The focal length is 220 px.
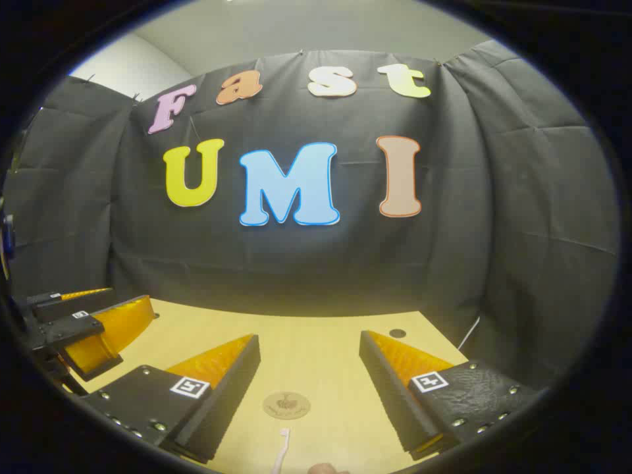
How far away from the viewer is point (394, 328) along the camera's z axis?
59.4 centimetres

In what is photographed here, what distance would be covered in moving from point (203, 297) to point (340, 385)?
676mm

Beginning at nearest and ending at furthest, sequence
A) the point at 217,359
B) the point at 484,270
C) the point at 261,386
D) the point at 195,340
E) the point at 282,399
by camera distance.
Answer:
the point at 217,359 → the point at 282,399 → the point at 261,386 → the point at 195,340 → the point at 484,270

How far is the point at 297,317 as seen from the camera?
0.699 meters

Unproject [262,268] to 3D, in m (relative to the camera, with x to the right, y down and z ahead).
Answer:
(-0.191, 0.129, 0.736)

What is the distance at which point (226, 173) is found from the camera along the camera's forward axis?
73.8 cm

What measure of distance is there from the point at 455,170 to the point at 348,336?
0.734 m

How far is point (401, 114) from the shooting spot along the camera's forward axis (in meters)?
0.635

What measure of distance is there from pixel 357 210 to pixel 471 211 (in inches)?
16.85

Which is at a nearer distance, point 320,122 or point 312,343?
point 312,343

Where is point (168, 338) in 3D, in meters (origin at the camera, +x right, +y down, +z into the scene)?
(-0.444, 0.347, 0.455)

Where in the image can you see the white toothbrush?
(282, 447)

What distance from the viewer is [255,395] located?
304 mm

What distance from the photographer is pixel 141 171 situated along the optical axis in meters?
0.752

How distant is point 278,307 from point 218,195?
21.03 inches

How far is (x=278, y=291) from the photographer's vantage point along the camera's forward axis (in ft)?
2.408

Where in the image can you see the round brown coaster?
(286, 405)

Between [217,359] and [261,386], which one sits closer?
[217,359]

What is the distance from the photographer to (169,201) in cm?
75.8
